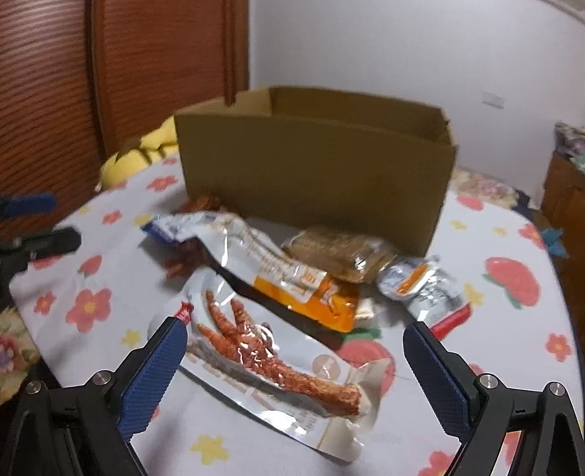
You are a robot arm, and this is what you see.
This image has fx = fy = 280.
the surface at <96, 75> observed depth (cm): 59.3
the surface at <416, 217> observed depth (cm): 22.9
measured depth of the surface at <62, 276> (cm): 23.1
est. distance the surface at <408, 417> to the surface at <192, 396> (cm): 14.0
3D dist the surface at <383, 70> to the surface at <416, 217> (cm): 192.4
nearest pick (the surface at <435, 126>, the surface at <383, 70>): surface at <435, 126>
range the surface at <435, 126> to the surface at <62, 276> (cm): 53.2
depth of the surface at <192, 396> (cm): 15.2
